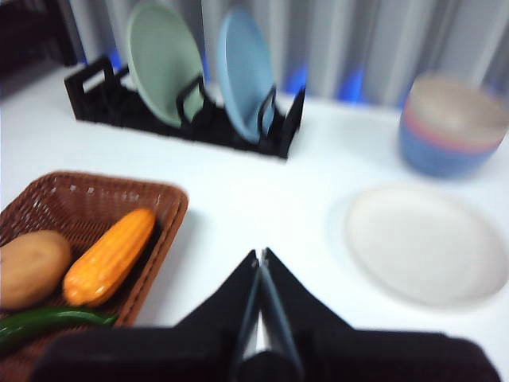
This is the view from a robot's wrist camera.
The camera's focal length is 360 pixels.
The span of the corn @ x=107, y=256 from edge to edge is 4.6 cm.
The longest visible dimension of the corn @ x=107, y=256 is 13.3 cm.
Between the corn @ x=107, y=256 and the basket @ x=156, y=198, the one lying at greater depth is the basket.
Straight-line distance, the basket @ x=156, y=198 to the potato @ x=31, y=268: 15.0 cm.
